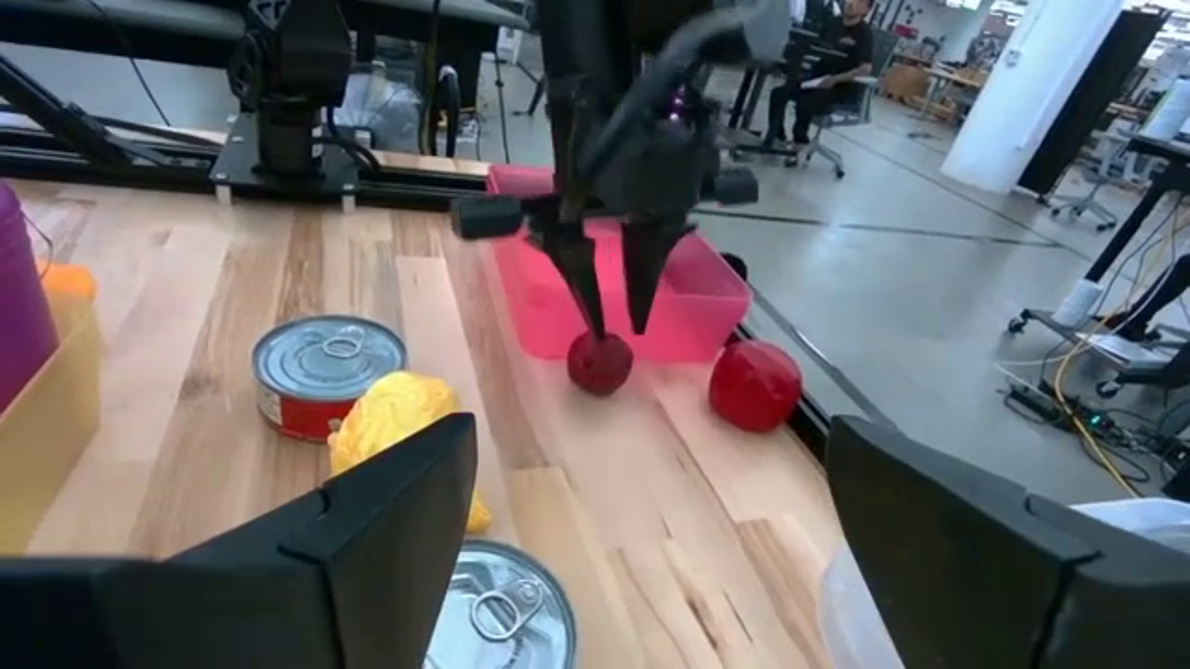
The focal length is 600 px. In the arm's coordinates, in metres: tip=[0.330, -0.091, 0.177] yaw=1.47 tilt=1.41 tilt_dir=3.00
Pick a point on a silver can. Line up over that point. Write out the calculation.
Silver can: at (324, 355)
Going straight down, the gripper lands: below the picture
Error right in the picture ≈ -0.142 m
Error up in the picture ≈ 0.219 m
Picture right, in the arm's axes = (cos(yaw), sin(yaw)) = (cos(1.47), sin(1.47)) = (0.101, 0.995)
Picture up, in the arm's axes = (-sin(yaw), cos(yaw)) = (-0.995, 0.101)
Move = error right × picture right + error up × picture up = -0.142 × (0.101, 0.995) + 0.219 × (-0.995, 0.101) = (-0.232, -0.119) m
Target = tip + move = (0.330, -0.091) + (-0.232, -0.119) = (0.098, -0.210) m
Distance to move = √((-0.232)² + (-0.119)²) = 0.261 m
Lined up before the move (within 0.02 m)? 0.261 ≥ 0.02, so no
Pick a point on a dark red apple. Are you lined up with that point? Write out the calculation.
Dark red apple: at (757, 374)
Going straight down, the gripper lands: below the picture
Error right in the picture ≈ 0.134 m
Error up in the picture ≈ 0.263 m
Picture right, in the arm's axes = (cos(yaw), sin(yaw)) = (cos(1.47), sin(1.47)) = (0.101, 0.995)
Picture up, in the arm's axes = (-sin(yaw), cos(yaw)) = (-0.995, 0.101)
Move = error right × picture right + error up × picture up = 0.134 × (0.101, 0.995) + 0.263 × (-0.995, 0.101) = (-0.248, 0.160) m
Target = tip + move = (0.330, -0.091) + (-0.248, 0.160) = (0.082, 0.069) m
Distance to move = √((-0.248)² + 0.160²) = 0.295 m
Lined up (within 0.02 m)? 0.295 ≥ 0.02, so no
